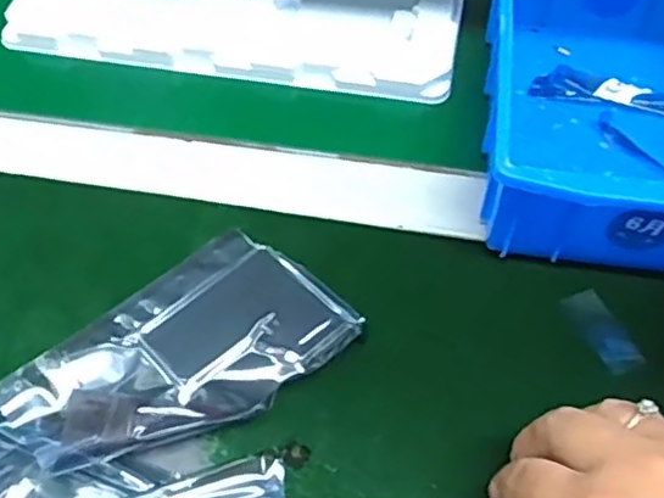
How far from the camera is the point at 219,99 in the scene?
481mm

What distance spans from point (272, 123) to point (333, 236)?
0.135 meters

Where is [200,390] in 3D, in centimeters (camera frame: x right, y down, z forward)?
(-5.7, 6.1, 32.4)

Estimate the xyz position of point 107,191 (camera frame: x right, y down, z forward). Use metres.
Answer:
(-0.120, -0.031, 0.399)

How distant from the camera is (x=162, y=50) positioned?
0.452 m

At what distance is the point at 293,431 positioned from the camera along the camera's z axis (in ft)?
1.049

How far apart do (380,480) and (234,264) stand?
12.4 centimetres

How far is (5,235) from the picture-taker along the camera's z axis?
376 mm

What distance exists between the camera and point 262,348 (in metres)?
0.337

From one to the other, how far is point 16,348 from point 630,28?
1.292 ft

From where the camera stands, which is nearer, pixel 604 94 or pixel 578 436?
pixel 578 436

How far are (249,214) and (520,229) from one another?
136 mm

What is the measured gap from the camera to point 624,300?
377 mm

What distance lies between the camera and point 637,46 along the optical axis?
0.464 metres

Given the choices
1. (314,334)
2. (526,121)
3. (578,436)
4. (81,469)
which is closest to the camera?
(578,436)

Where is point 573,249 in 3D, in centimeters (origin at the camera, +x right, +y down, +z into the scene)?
(11.3, 0.0, 35.9)

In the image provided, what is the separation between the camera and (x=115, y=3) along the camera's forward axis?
1.602ft

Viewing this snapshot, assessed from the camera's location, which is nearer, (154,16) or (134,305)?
(134,305)

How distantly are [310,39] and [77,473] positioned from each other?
287mm

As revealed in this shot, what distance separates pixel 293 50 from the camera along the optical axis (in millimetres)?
453

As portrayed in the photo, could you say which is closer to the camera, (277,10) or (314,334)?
(314,334)

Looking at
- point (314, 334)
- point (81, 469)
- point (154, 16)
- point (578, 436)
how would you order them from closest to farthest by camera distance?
point (578, 436)
point (81, 469)
point (314, 334)
point (154, 16)

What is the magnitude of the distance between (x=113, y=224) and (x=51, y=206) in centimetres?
3.7
